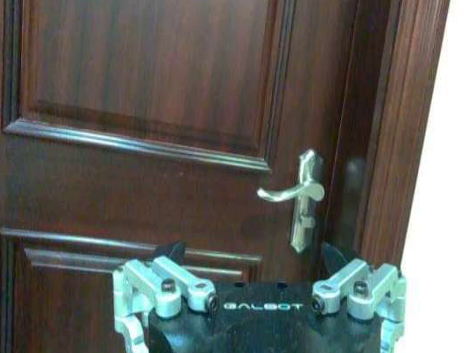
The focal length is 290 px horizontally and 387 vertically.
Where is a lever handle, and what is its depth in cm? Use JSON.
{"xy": [311, 189], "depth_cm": 48.4}
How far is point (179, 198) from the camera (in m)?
0.50
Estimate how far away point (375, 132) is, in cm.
43.2
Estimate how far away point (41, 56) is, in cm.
44.7
